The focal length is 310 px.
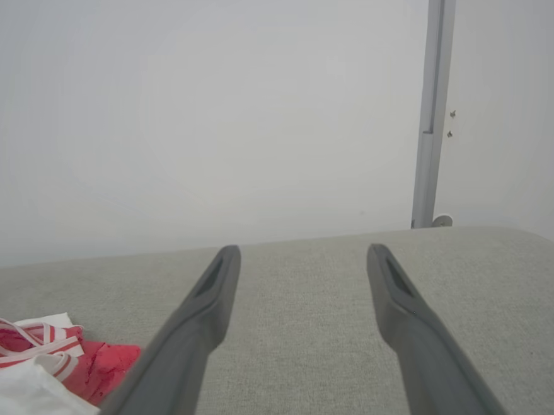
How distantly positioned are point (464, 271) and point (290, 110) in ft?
1.179

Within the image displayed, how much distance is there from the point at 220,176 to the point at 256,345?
355 millimetres

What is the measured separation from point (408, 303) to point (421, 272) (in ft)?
1.047

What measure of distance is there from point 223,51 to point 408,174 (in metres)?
0.394

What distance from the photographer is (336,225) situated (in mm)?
633

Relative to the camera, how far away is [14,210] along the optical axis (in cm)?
61.5

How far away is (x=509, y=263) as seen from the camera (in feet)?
1.190

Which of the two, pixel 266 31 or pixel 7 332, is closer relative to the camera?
pixel 7 332

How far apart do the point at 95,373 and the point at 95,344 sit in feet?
0.099

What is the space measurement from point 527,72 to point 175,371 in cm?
74.9

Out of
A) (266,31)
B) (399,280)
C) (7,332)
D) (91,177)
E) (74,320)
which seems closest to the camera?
(399,280)

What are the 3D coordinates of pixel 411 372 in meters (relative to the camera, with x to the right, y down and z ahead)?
(0.030, 0.037, 0.068)

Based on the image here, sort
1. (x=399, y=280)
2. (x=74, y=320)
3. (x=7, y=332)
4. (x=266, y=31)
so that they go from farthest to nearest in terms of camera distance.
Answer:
(x=266, y=31) → (x=74, y=320) → (x=7, y=332) → (x=399, y=280)

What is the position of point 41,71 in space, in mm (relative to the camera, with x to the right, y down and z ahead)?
(-377, -218, 505)

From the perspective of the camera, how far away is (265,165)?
0.577 meters

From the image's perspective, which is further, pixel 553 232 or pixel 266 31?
pixel 553 232

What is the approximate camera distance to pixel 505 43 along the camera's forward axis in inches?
20.71

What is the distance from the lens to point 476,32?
518 mm

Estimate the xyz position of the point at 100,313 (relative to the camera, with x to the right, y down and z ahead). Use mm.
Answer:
(-200, 120, 366)

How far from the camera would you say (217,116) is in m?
0.537

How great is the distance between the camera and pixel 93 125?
54.4 centimetres

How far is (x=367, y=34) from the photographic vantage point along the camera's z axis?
47.9 centimetres

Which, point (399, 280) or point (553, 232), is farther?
point (553, 232)
